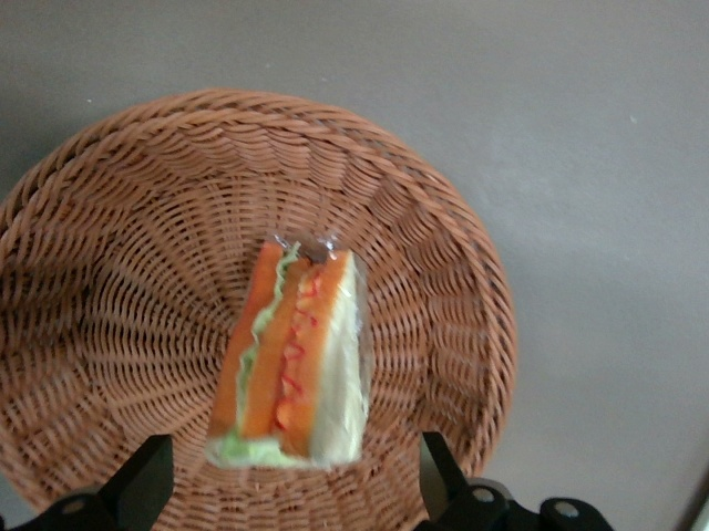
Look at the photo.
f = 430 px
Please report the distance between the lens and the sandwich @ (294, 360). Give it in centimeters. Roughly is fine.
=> It's roughly 17 centimeters from the lens.
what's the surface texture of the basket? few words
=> woven, wicker-like strands
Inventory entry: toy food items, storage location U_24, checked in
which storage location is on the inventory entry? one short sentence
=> The storage location is U_24.
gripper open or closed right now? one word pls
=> Open
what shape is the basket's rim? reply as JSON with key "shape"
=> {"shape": "round"}
